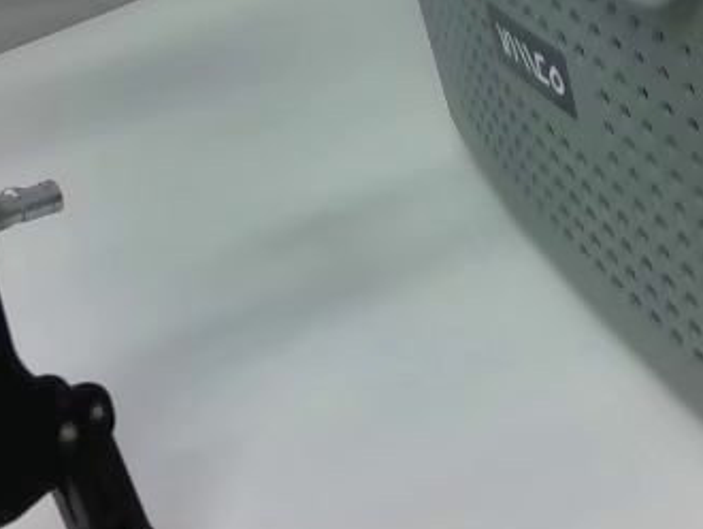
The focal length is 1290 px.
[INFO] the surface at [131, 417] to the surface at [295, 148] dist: 16.1 cm
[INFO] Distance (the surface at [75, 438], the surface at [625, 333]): 18.0 cm
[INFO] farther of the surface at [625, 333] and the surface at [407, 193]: The surface at [407, 193]
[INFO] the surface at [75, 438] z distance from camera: 31.7 cm
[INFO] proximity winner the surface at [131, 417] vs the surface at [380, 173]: The surface at [131, 417]
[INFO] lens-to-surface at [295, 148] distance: 56.9 cm
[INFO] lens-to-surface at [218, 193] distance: 55.7 cm
